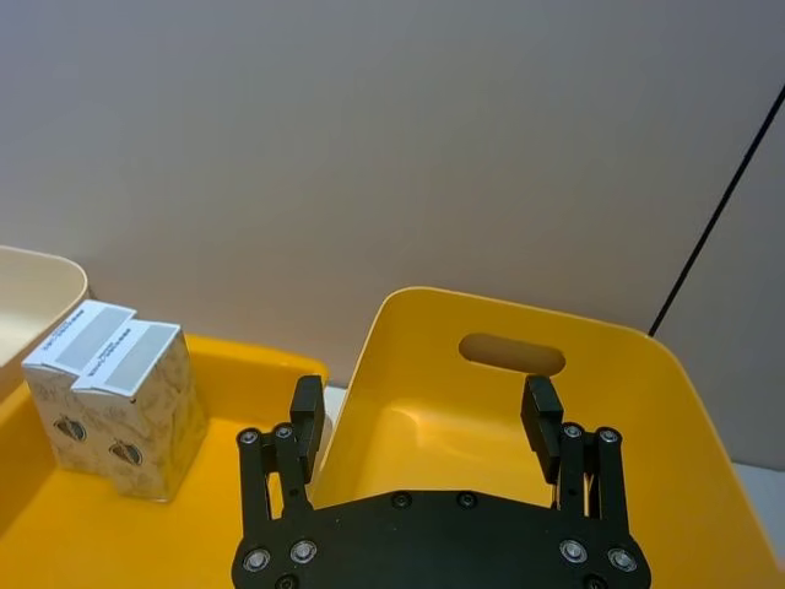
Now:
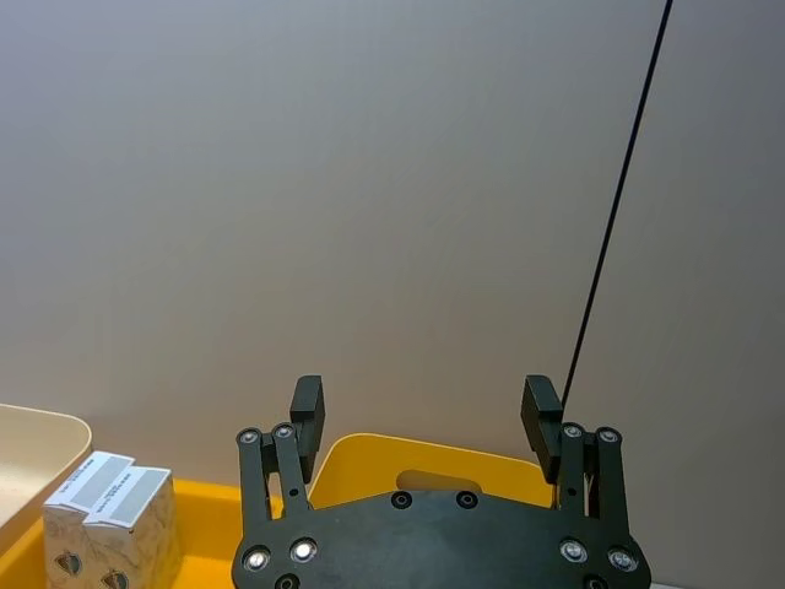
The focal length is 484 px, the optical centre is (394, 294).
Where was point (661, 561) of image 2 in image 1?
[767, 446]
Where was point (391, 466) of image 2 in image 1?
[454, 329]
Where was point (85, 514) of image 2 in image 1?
[74, 378]
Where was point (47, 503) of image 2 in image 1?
[26, 362]
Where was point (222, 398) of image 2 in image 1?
[241, 238]
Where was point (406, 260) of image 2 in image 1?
[503, 34]
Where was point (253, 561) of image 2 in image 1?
on the gripper
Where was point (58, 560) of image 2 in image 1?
[57, 424]
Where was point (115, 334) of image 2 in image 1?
[95, 151]
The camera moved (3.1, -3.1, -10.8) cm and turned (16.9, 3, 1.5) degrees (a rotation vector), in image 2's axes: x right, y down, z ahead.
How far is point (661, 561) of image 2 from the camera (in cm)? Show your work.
Same point in image 1: (767, 446)
Lens distortion: small
Corrected for the turn = (767, 446) rotated by (-16.9, -3, -1.5) degrees = (785, 602)
Parallax in x = 785 - 661 = 124 px
Pixels from centre = 785 - 394 = 391 px
Depth = (focal length * move right - pixels from centre * move ahead) / parallax = (484 * 3.1 - 391 * (-10.8)) / 124 = (1500.4 - (-4222.8)) / 124 = 5723.2 / 124 = 46.2 cm
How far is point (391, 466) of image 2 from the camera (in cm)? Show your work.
Same point in image 1: (454, 329)
Lens distortion: small
Corrected for the turn = (454, 329) rotated by (-16.9, -3, -1.5) degrees = (434, 478)
Parallax in x = 434 - 391 = 43 px
Pixels from centre = 434 - 394 = 40 px
Depth = (focal length * move right - pixels from centre * move ahead) / parallax = (484 * 3.1 - 40 * (-10.8)) / 43 = (1500.4 - (-432)) / 43 = 1932.4 / 43 = 44.9 cm
